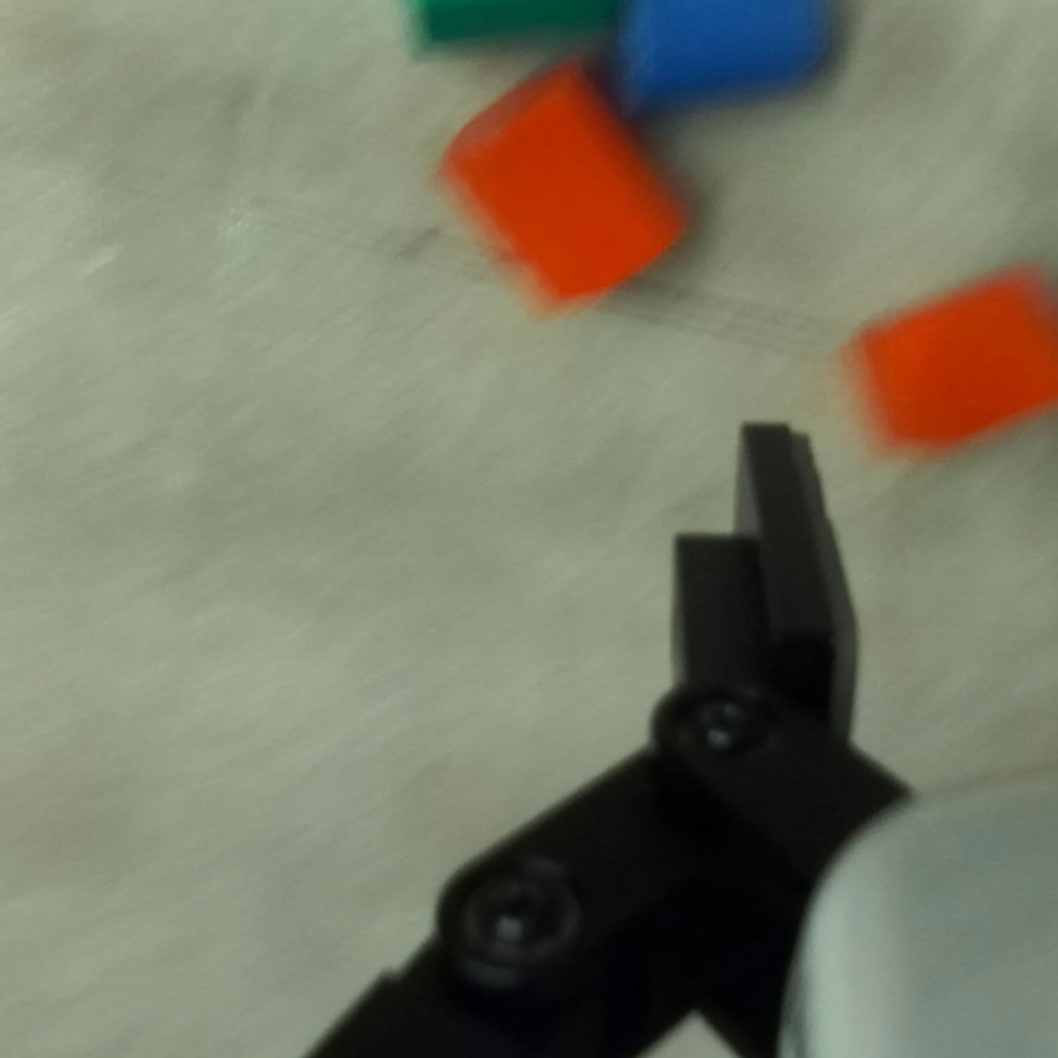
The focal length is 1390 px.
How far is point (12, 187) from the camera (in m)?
0.29
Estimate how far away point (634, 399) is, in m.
0.34
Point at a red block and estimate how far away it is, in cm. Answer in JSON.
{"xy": [972, 361], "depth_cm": 31.1}
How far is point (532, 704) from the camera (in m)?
0.36
